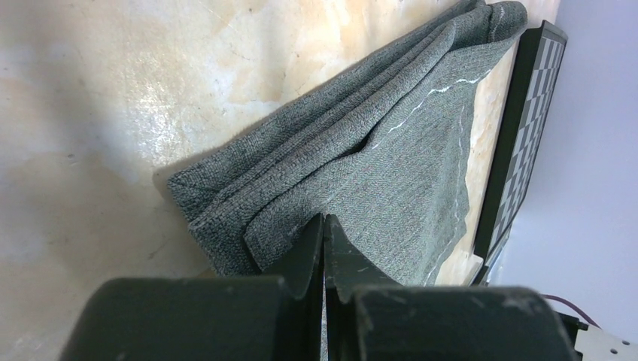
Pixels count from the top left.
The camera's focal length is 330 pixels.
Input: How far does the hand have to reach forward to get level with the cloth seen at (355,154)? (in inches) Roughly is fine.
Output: About 1 inch
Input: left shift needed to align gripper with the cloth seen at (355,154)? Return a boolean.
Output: False
